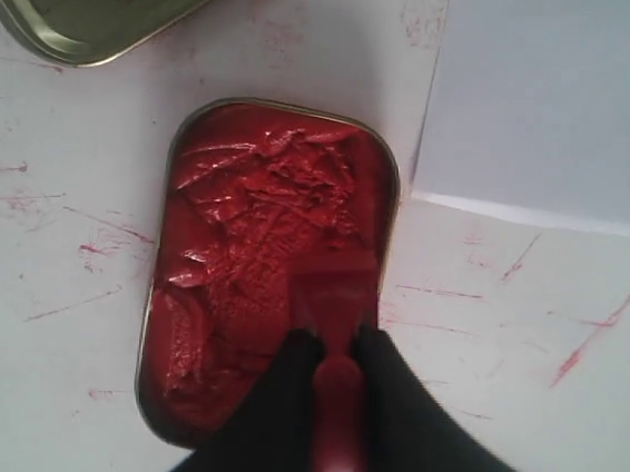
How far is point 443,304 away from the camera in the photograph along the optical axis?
22.4cm

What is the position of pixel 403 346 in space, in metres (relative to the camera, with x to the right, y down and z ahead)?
(0.037, 0.046, 0.227)

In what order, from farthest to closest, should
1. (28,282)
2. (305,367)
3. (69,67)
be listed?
(28,282)
(69,67)
(305,367)

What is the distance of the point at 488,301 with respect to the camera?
22.4 centimetres

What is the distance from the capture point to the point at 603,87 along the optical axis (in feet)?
0.69

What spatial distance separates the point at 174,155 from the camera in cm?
19.9

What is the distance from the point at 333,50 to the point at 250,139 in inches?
1.84

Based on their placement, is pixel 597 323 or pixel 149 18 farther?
pixel 597 323

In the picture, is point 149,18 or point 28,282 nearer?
point 149,18

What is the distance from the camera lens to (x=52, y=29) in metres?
0.20

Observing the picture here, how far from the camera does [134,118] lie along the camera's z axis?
209 millimetres

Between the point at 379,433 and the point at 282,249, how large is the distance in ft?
0.43

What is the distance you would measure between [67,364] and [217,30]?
14.4cm

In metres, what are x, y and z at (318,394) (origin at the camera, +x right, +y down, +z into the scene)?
(0.001, 0.029, 0.100)

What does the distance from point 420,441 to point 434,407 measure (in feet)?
0.04

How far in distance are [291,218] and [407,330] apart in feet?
0.22

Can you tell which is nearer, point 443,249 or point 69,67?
point 69,67

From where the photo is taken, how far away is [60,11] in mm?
199

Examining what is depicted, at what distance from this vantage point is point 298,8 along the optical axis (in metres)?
0.20

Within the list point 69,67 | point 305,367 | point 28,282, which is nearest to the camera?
point 305,367

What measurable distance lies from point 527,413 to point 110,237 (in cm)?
18.5

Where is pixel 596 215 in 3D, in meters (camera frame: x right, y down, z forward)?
(0.113, -0.008, 0.219)

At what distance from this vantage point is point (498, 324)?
226 millimetres
